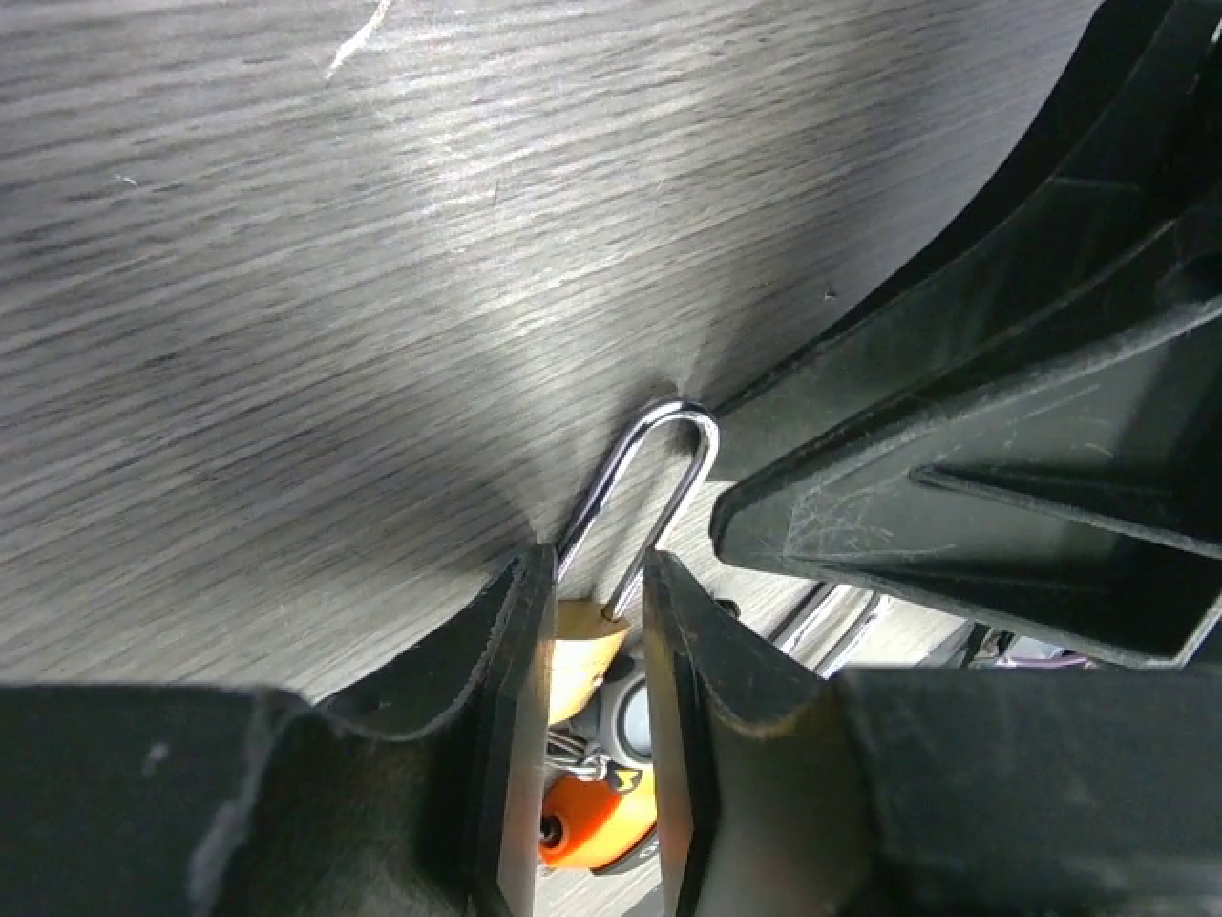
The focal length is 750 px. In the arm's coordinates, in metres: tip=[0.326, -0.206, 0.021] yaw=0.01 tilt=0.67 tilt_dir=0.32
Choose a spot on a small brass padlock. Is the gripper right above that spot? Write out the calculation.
Small brass padlock: at (592, 631)
Spot straight below the gripper: (577, 536)
Gap right in the picture ≈ 0.000 m
Gap up in the picture ≈ -0.025 m
Picture right, in the arm's axes = (cos(yaw), sin(yaw)) = (cos(0.01), sin(0.01)) = (1.000, 0.010)
Picture up, in the arm's axes = (-sin(yaw), cos(yaw)) = (-0.010, 1.000)
Move = gap right × picture right + gap up × picture up = 0.000 × (1.000, 0.010) + (-0.025) × (-0.010, 1.000) = (0.000, -0.025) m
Goal = tip + move = (0.326, -0.206) + (0.000, -0.025) = (0.326, -0.231) m
Length of the move = √(0.000² + (-0.025)²) = 0.025 m
Lined up (within 0.02 m)? 0.025 ≥ 0.02, so no
